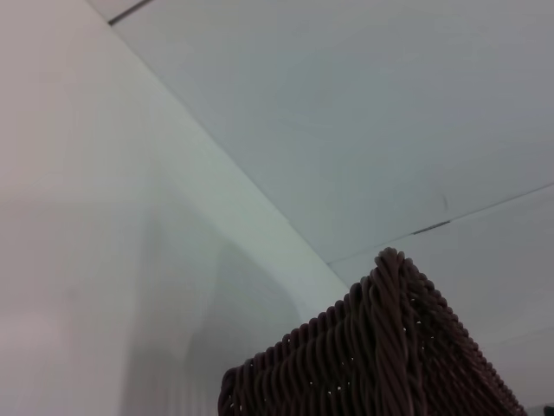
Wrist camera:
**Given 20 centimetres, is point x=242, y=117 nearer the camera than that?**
No

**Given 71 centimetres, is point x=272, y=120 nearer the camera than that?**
Yes

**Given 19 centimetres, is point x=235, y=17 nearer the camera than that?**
No

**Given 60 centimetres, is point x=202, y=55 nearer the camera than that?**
Yes

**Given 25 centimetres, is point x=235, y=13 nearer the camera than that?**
No

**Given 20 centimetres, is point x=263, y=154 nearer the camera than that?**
No

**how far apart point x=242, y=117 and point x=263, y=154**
4.8 centimetres

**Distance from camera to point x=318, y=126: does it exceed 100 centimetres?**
No

